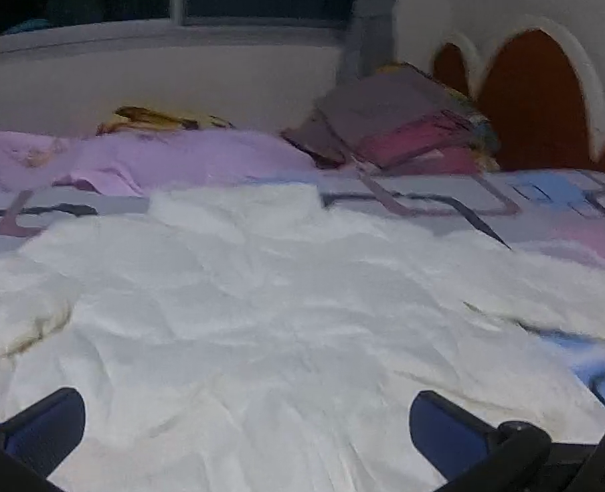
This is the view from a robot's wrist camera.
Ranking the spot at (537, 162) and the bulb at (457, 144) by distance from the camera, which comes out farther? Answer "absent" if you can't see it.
absent

At which pixel can you see the white quilted puffer jacket, and how far away, in cm? Answer "absent" if you can't see it.
(262, 317), 45.2 cm

Where in the image can you see the red scalloped headboard? Answer "absent" if you can't see it.
(563, 103)

For this photo, is the spot at (308, 85) or the spot at (197, 349) closer to the camera?
The spot at (197, 349)

